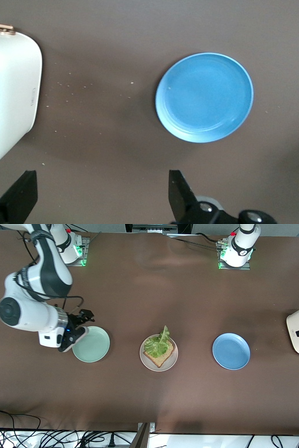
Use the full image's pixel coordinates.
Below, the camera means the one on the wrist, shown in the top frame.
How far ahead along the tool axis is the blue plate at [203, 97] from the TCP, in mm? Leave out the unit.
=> 319
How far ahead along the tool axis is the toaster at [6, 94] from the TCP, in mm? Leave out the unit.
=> 185
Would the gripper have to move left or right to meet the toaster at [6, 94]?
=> left
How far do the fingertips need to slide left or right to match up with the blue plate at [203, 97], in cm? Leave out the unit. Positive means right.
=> 19.5
